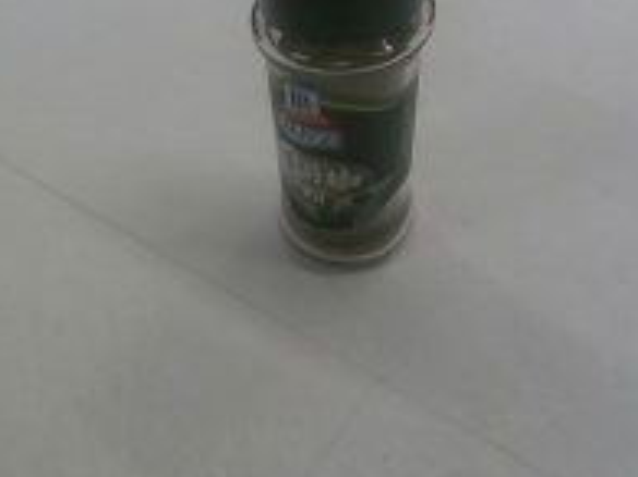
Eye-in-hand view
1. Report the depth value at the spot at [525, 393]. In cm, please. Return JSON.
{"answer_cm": 19.3}
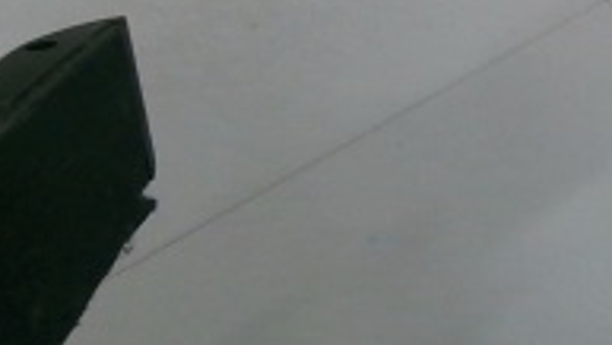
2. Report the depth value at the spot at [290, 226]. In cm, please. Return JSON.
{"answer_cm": 17.4}
